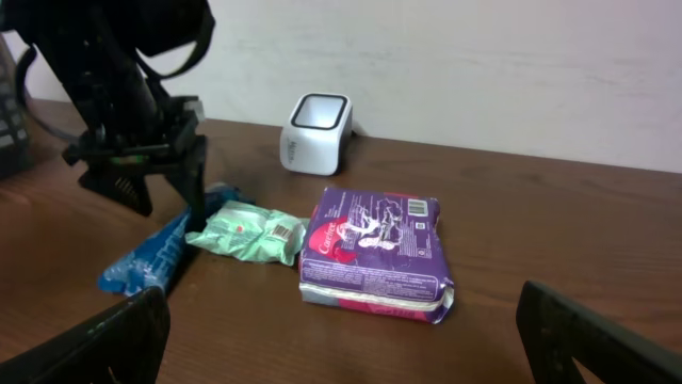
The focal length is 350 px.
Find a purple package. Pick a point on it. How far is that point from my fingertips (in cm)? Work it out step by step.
Where the fingertips would meet: pixel (337, 317), depth ≈ 9.5 cm
Purple package: pixel (373, 266), depth ≈ 27.1 cm
Ahead = object depth - fingertip depth = 27.1 - 9.5 = 17.6 cm
Right of the fingertips ≈ 2.8 cm
Down from the fingertips ≈ 2.4 cm
Distance = √(ahead² + right² + down²) = √(17.6² + 2.8² + 2.4²) = 18.0 cm
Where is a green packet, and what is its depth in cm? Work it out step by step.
Pixel: (254, 234)
Opposite edges: (239, 260), (252, 205)
Apparent span = √((252 - 239)² + (260 - 205)²) = 57 px
Real span ≈ 5.9 cm
Distance = focal length × real span / apparent span = 350 × 5.9 / 57 = 36.2 cm
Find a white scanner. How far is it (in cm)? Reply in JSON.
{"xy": [315, 132], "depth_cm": 47.7}
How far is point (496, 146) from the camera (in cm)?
56.2
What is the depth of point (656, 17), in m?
0.42
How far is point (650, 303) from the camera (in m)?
0.30
